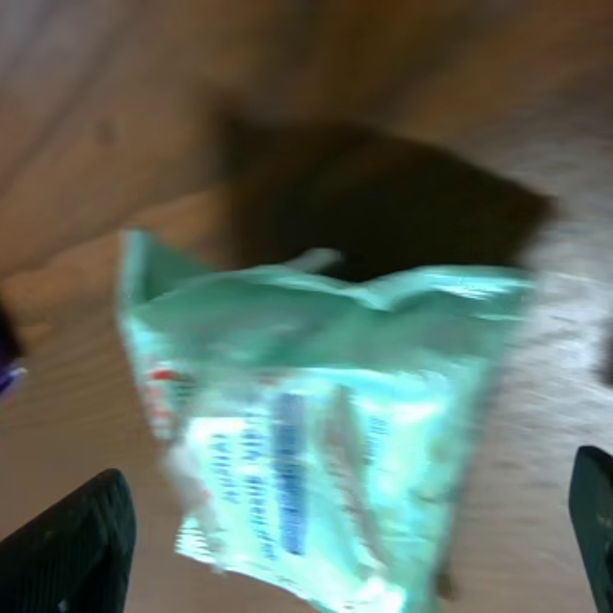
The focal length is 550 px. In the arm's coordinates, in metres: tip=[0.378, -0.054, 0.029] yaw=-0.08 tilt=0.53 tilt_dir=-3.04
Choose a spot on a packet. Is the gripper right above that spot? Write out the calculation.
Packet: pixel (312, 375)
Going straight down, the gripper lands at: (362, 469)
Gap right in the image: about -0.009 m
Gap up in the image: about 0.020 m
Image right, in the arm's axes = (cos(yaw), sin(yaw)) = (cos(-0.08), sin(-0.08)) = (0.997, -0.080)
Image up, in the arm's axes = (-sin(yaw), cos(yaw)) = (0.080, 0.997)
Move = gap right * image right + gap up * image up = -0.009 * (0.997, -0.080) + 0.020 * (0.080, 0.997) = (-0.007, 0.021) m
Target = tip + move = (0.378, -0.054) + (-0.007, 0.021) = (0.371, -0.033) m
Length of the move = sqrt((-0.007)^2 + 0.021^2) = 0.022 m
Lined up (within 0.02 m)? 0.022 >= 0.02, so no
